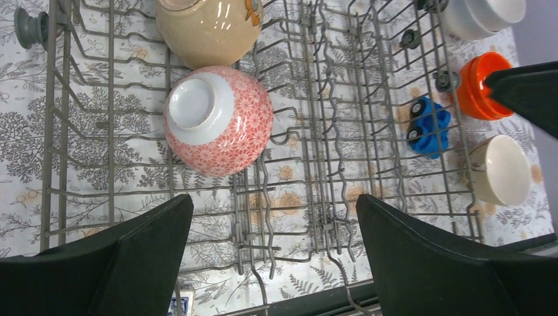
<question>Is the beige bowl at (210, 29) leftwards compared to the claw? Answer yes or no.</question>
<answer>Yes.</answer>
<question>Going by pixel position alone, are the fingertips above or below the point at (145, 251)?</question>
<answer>Above.</answer>
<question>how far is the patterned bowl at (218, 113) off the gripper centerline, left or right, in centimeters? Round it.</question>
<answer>Left: 5 cm.</answer>
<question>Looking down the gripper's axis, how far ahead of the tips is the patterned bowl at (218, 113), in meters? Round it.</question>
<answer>0.11 m.</answer>
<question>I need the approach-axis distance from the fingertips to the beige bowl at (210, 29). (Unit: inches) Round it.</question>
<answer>7 in.</answer>
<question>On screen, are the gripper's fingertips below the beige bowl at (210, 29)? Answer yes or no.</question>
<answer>Yes.</answer>
